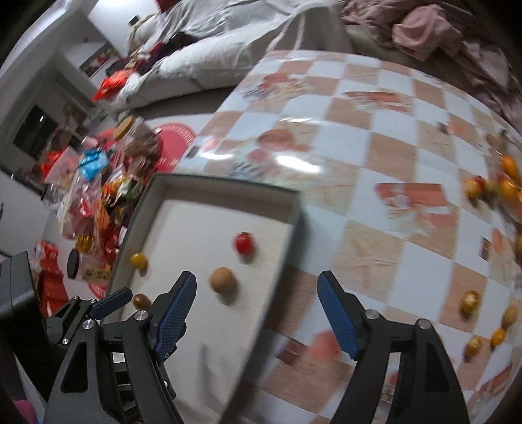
Query: What's the grasp width for the rough tan round fruit at pixel (223, 281)? Round it.
Result: ~1 inch.
Query: I'd like the distance from the camera to the rough tan round fruit at pixel (223, 281). Round it.
Result: ~7 inches.
